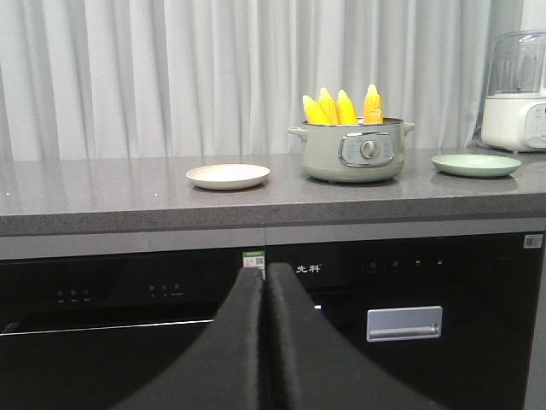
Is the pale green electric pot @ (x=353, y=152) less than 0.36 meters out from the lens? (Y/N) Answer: N.
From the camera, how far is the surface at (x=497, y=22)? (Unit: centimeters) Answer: Approx. 139.8 centimeters.
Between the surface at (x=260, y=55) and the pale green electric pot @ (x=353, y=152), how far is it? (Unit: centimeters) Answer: Approx. 58.7 centimeters.
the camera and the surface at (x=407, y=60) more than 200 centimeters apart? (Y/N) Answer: N.
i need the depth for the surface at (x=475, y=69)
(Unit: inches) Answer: Approx. 55.2 inches.
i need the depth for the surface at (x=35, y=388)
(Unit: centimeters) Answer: Approx. 83.9 centimeters.
